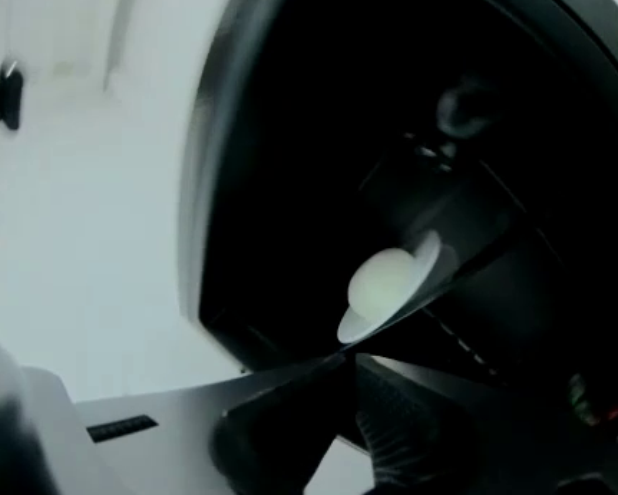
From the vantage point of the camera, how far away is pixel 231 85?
0.071m

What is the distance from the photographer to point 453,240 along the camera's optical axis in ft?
1.019

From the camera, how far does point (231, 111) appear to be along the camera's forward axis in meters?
0.078

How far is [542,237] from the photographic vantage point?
230 mm

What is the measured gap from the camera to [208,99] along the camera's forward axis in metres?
0.078

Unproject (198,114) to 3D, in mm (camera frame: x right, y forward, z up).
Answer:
(-51, 86, 58)

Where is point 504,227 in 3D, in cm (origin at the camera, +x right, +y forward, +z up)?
(30.6, 25.9, 3.5)

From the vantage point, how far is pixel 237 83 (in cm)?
7.0

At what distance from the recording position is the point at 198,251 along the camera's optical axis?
144 mm

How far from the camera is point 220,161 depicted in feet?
0.310

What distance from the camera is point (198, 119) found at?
87 millimetres
